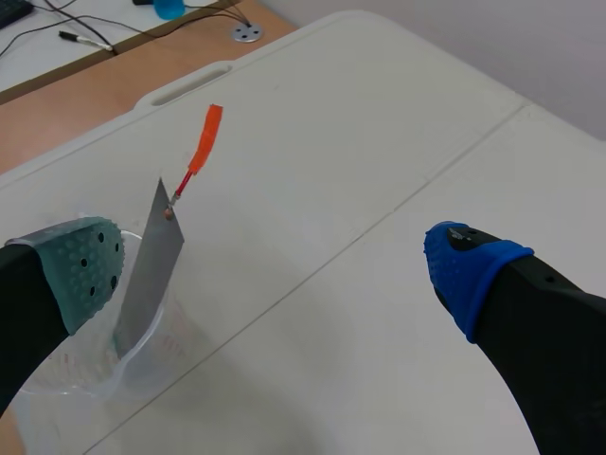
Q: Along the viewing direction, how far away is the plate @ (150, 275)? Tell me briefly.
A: About 200 mm from the camera.
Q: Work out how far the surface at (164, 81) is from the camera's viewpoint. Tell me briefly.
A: Estimated at 736 mm.
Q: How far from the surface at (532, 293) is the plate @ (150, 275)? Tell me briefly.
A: Estimated: 182 mm.
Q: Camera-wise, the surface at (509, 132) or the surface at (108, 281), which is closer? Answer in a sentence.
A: The surface at (108, 281) is closest.
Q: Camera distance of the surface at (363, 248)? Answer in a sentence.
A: It's about 312 mm away.
